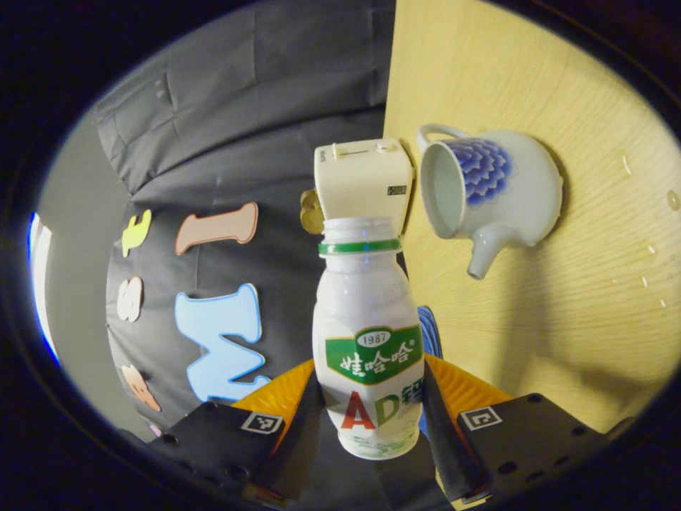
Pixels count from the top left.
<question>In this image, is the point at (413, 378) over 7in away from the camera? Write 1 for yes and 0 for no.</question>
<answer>0</answer>
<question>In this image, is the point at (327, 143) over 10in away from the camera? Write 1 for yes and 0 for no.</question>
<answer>1</answer>
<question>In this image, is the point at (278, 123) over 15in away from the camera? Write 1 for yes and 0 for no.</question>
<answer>1</answer>
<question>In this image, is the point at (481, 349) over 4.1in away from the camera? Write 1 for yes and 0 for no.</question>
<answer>1</answer>
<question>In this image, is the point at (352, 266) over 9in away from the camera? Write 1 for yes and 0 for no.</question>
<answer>0</answer>
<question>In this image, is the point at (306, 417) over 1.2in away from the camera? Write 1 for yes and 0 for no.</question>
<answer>1</answer>
